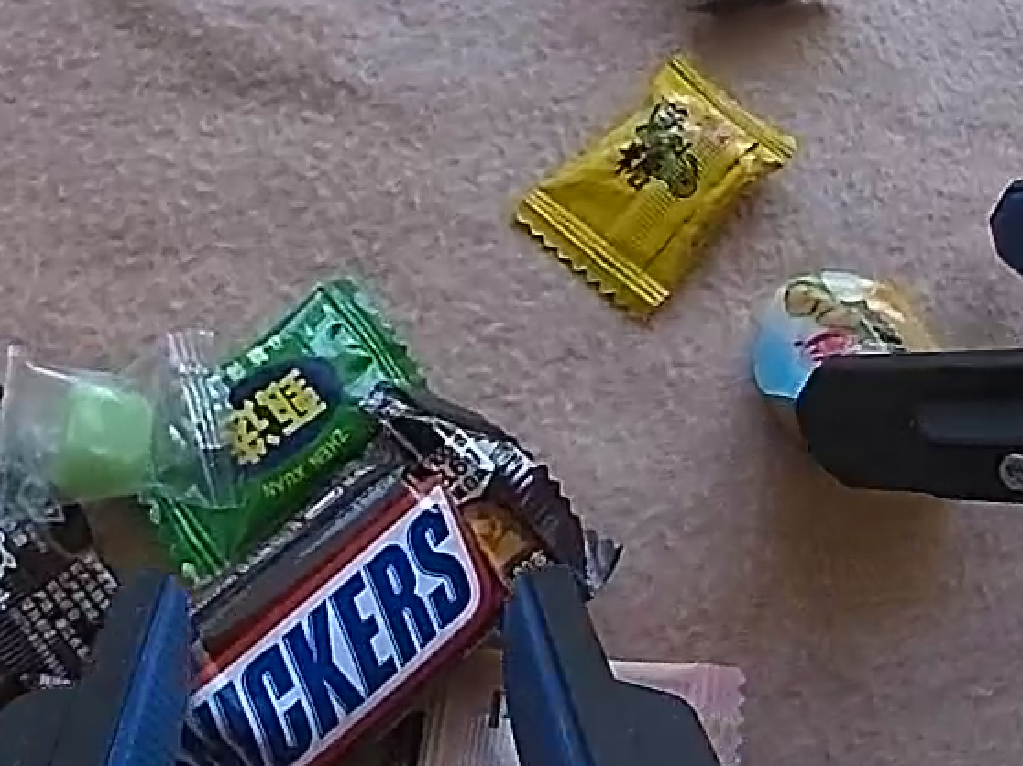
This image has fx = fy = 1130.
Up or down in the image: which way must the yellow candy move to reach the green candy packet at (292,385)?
down

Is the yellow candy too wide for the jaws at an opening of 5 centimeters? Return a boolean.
false

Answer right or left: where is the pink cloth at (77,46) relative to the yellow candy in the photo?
left

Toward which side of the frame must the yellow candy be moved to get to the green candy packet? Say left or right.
left

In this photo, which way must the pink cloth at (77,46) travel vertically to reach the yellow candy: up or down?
down

